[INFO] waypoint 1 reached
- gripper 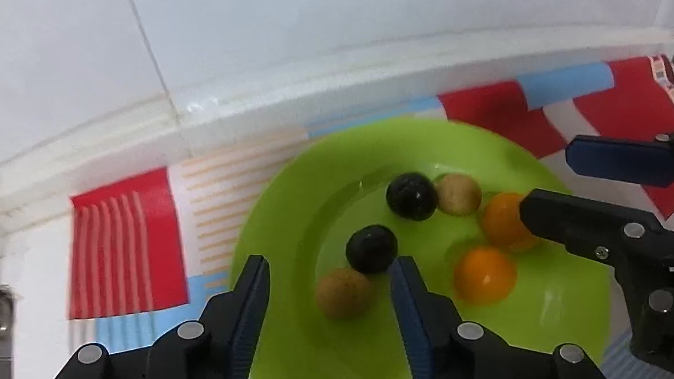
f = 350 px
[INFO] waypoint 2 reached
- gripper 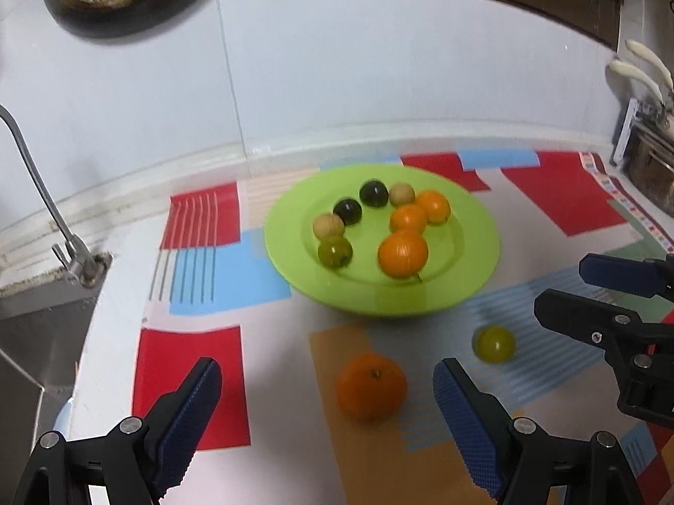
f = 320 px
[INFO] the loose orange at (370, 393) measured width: 4 centimetres
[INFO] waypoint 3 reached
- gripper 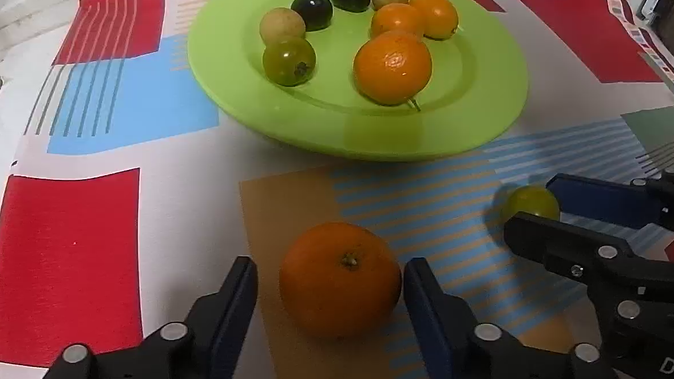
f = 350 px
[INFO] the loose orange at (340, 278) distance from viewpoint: 10 centimetres
